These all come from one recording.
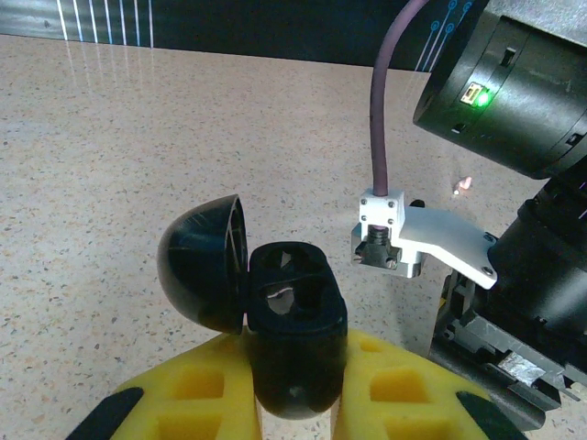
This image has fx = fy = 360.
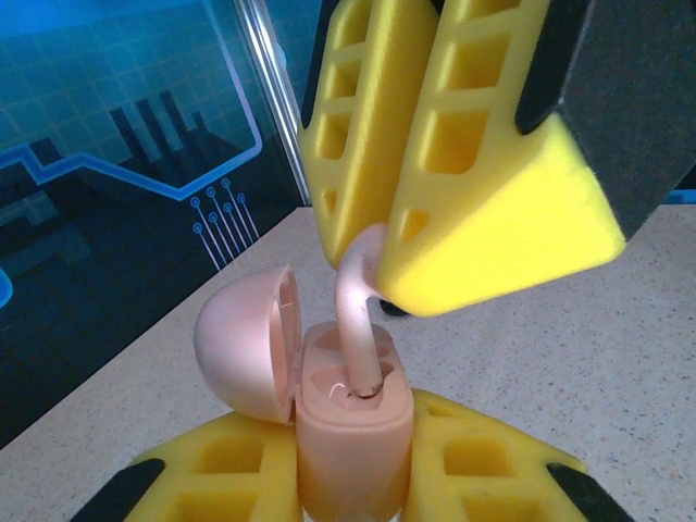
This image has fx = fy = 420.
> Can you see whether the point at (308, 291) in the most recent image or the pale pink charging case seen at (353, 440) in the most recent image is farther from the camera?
the point at (308, 291) in the most recent image
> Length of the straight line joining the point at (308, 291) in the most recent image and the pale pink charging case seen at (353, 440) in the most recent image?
547 millimetres
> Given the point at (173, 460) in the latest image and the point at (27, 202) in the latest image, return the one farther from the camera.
the point at (27, 202) in the latest image
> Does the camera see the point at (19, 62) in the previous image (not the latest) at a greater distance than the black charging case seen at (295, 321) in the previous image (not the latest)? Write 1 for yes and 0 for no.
1
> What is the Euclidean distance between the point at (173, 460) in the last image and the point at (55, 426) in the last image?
575 millimetres
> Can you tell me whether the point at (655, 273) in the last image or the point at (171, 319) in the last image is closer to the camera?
the point at (655, 273) in the last image
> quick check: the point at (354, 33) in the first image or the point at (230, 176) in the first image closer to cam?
the point at (230, 176) in the first image
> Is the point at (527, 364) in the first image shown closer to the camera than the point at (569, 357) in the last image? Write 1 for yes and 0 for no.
1
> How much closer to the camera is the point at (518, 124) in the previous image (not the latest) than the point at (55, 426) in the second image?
373 millimetres
